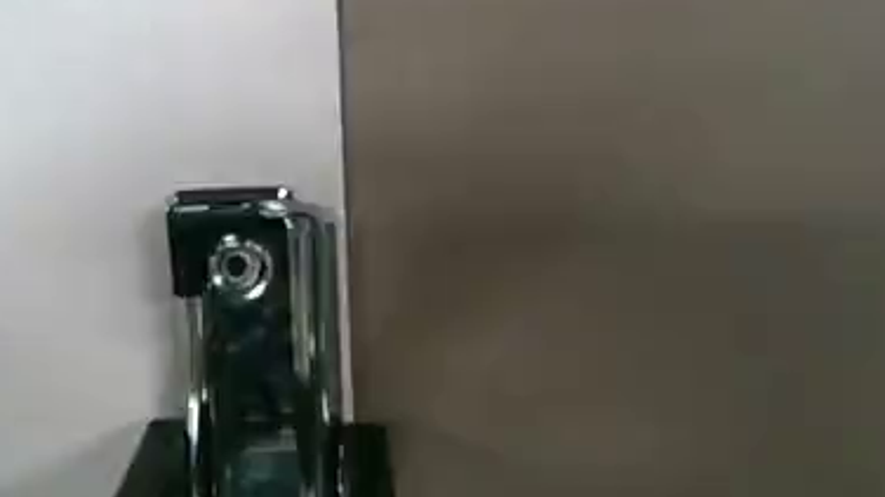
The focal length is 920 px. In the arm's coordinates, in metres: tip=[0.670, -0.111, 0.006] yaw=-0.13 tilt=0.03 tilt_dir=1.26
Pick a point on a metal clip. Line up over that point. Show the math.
Metal clip: at (257, 361)
Spot straight below the gripper: (271, 471)
Gap right in the image ≈ -0.001 m
Gap up in the image ≈ 0.023 m
Image right, in the arm's axes = (cos(yaw), sin(yaw)) = (cos(-0.13), sin(-0.13)) = (0.992, -0.130)
Image up, in the arm's axes = (-sin(yaw), cos(yaw)) = (0.130, 0.992)
Move = gap right × image right + gap up × image up = -0.001 × (0.992, -0.130) + 0.023 × (0.130, 0.992) = (0.002, 0.023) m
Goal = tip + move = (0.670, -0.111) + (0.002, 0.023) = (0.672, -0.088) m
Length of the move = √(0.002² + 0.023²) = 0.023 m
Lined up already (within 0.02 m)? 0.023 ≥ 0.02, so no
